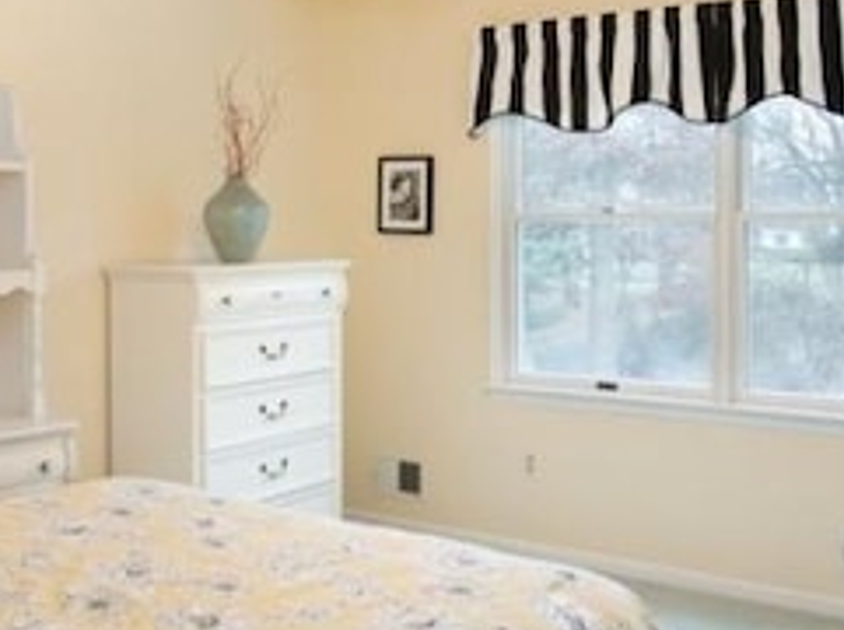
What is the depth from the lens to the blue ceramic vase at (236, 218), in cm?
474.6
